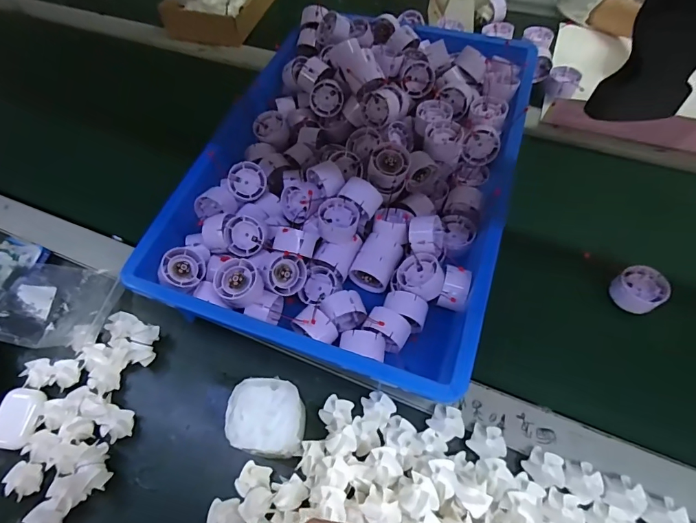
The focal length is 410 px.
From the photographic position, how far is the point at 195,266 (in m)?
0.444

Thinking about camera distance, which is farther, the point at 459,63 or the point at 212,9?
the point at 212,9

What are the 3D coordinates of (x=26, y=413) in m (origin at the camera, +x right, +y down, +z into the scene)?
(-0.344, 0.163, 0.417)

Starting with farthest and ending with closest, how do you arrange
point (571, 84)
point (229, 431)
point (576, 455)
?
point (571, 84) → point (576, 455) → point (229, 431)

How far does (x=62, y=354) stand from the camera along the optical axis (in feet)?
1.500

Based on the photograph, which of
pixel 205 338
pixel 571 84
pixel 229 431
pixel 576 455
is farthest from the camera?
pixel 571 84

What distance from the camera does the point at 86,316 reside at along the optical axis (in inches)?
18.01

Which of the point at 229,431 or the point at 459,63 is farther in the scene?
the point at 459,63

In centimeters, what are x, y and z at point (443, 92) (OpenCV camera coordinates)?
(12.9, -23.0, 56.3)

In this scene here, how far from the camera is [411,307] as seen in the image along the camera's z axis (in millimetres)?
430

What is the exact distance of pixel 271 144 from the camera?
0.572m

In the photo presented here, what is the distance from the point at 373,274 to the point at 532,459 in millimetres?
232

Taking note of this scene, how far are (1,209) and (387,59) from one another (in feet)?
1.970

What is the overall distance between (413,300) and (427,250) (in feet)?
0.198

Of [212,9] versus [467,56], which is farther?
[212,9]

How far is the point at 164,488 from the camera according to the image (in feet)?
1.280

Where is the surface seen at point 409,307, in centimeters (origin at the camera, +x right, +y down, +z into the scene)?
(6.3, 4.7, 42.9)

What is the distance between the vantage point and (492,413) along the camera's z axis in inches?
16.52

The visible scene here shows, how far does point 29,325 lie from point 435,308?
1.536 ft

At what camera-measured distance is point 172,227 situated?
0.466 m

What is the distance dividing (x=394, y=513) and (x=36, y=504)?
0.335 m

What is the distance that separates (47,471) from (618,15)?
1.072 m

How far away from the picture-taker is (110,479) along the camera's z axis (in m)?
0.387
